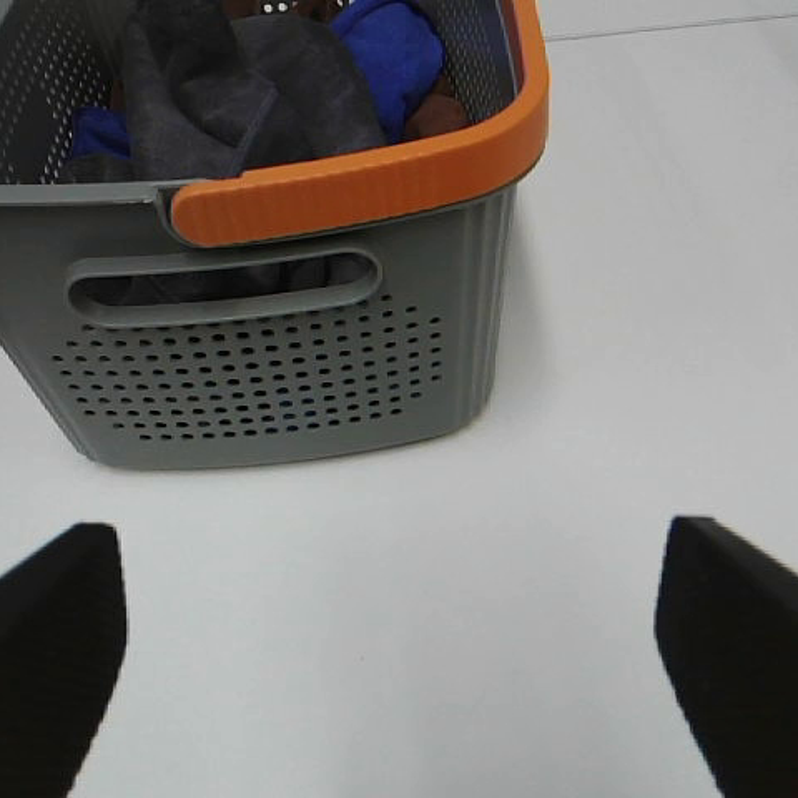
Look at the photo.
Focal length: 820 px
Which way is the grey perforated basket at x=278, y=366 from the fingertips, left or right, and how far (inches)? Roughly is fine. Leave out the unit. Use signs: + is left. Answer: 2
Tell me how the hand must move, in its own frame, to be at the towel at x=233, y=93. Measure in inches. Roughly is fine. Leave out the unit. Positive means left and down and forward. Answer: (3, -2, 16)
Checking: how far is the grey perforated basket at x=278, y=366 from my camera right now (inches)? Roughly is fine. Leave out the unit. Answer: 14
